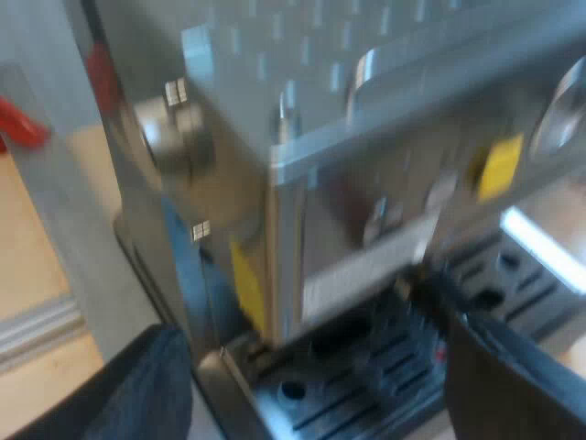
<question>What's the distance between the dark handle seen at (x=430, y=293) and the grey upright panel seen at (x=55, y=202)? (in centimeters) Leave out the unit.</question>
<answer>35.9</answer>
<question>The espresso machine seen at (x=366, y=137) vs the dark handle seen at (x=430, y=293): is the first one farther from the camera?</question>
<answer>no</answer>
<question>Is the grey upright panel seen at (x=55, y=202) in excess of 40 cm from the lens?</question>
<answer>yes</answer>
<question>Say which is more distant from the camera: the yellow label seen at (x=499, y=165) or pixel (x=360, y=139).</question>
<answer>yellow label seen at (x=499, y=165)</answer>
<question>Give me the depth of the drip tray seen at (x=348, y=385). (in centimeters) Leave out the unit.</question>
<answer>39.9</answer>
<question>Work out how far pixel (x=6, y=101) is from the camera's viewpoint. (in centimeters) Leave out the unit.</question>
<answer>58.1</answer>
